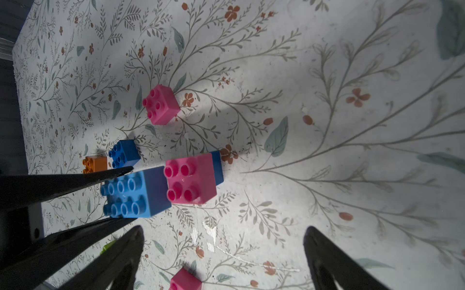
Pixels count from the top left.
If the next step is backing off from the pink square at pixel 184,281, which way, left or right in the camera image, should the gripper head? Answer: right
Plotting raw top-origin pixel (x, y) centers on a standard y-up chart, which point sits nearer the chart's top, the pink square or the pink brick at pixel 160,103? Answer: the pink square
